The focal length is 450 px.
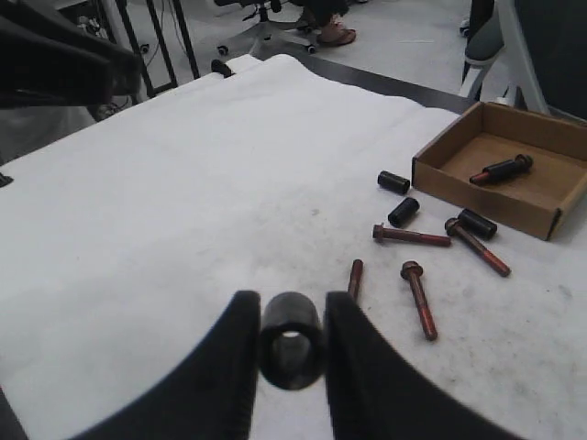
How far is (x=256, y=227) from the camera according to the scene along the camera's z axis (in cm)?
50.0

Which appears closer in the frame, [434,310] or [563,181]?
[434,310]

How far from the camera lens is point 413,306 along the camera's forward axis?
394 mm

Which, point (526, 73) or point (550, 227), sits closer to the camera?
point (550, 227)

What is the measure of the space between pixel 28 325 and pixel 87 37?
30.4cm

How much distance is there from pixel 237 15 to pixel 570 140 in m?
3.40

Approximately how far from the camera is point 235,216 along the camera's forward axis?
0.52 metres

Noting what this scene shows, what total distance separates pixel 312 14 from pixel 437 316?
2.73 meters

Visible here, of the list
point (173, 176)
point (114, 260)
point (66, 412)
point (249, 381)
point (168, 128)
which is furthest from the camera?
point (168, 128)

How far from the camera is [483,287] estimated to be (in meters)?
0.40

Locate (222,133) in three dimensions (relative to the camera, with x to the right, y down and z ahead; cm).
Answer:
(-10.6, -10.0, 67.3)

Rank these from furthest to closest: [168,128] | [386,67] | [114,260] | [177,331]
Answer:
[386,67] > [168,128] > [114,260] > [177,331]

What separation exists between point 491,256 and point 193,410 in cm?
40.1

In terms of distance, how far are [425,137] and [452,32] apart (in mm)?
2496

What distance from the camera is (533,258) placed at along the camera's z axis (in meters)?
0.42

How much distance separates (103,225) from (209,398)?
510mm

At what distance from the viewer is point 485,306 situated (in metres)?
0.39

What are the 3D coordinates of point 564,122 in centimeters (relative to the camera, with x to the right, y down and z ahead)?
(30.7, -8.8, 51.5)

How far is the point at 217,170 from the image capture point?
598 millimetres

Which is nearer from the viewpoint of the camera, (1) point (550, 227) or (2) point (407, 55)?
(1) point (550, 227)

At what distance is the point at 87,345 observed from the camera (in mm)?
404

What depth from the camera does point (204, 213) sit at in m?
0.53

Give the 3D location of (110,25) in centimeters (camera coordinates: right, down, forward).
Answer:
(-74.2, -71.1, 184.7)
